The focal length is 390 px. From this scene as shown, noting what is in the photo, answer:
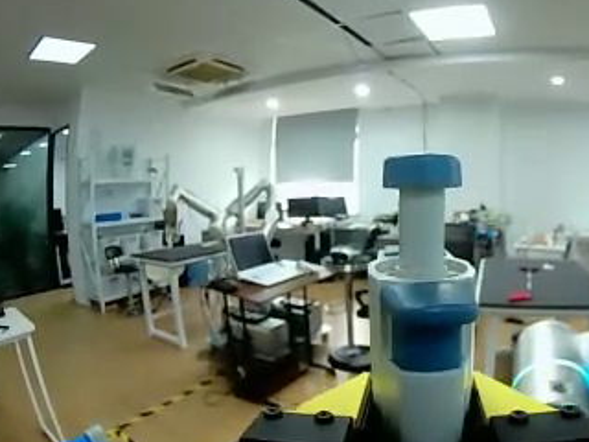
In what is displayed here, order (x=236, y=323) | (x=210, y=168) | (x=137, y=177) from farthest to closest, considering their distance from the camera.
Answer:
1. (x=210, y=168)
2. (x=137, y=177)
3. (x=236, y=323)

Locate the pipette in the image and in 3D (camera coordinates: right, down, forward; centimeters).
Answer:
(422, 380), at (2.7, 3.6, 7.8)

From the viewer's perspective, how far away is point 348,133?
572.1 cm

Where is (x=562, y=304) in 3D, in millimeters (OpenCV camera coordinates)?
(1140, 375, 1379)

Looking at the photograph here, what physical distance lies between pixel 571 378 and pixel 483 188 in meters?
4.859

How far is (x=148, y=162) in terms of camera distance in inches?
197.44

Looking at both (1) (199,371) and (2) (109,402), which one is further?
(1) (199,371)

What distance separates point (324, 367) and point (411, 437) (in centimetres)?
277.2

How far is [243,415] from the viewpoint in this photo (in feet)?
6.919

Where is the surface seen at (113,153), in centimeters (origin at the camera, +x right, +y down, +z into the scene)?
(-236.5, -82.2, 455.8)

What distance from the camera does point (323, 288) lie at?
4.855 m

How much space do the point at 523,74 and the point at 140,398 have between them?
4.534 meters

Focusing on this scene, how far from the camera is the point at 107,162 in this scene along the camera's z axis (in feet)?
15.054

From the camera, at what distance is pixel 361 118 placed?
559.9cm

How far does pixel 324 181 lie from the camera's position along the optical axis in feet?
19.623

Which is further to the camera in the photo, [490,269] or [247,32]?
[247,32]

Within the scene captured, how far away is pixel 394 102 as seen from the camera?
5155 millimetres

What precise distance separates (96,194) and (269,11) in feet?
10.188
